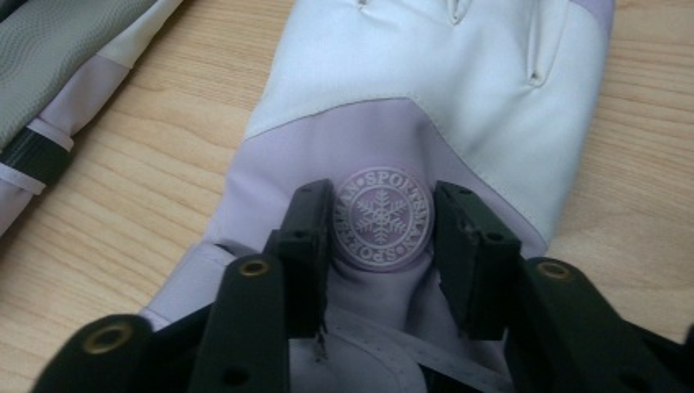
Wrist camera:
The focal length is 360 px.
### What is the position of the round snowflake logo in meters, measured from the camera along the axes x forward, y right, z up?
(0.092, 0.009, -0.005)

### Hey, could you tell me where the glove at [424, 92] sits relative to the gripper camera? Give me x, y, z in meters, with the axes defined as x forward, y right, z up.
(0.102, 0.022, 0.030)

